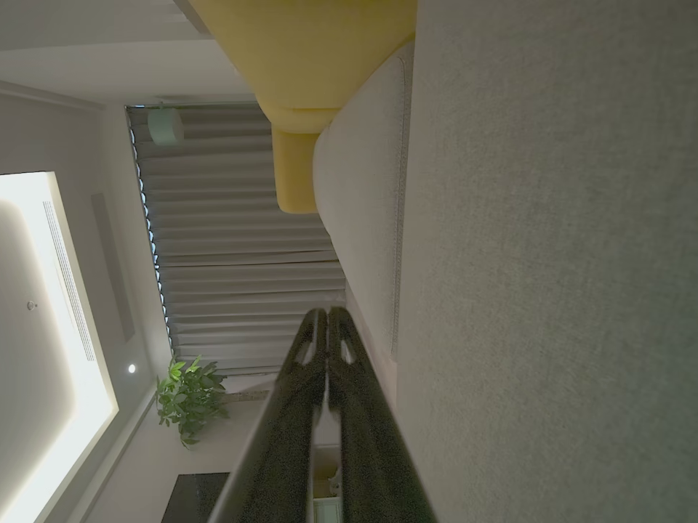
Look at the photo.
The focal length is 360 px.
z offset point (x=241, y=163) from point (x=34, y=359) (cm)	113
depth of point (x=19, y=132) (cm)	228
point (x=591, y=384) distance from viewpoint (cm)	14
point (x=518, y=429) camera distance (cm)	18
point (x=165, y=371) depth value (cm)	395
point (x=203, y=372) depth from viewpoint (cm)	333
